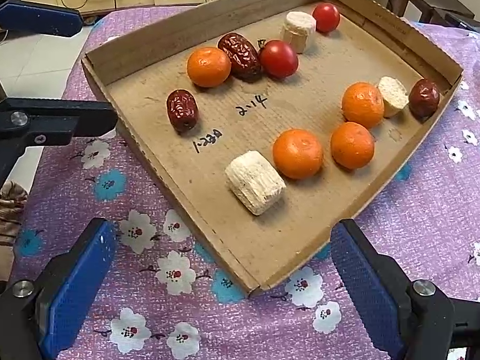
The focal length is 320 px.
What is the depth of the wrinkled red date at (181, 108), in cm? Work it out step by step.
Physical size ~ 3.1 cm
Opposite edges: (176, 89), (188, 130)
Apparent size = sqrt((188 - 176)**2 + (130 - 89)**2) = 43 px
Distance from the camera = focal length * physical size / apparent size = 320 * 3.1 / 43 = 23.1 cm
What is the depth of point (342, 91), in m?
0.268
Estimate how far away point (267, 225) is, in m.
0.191
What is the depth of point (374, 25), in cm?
32.2
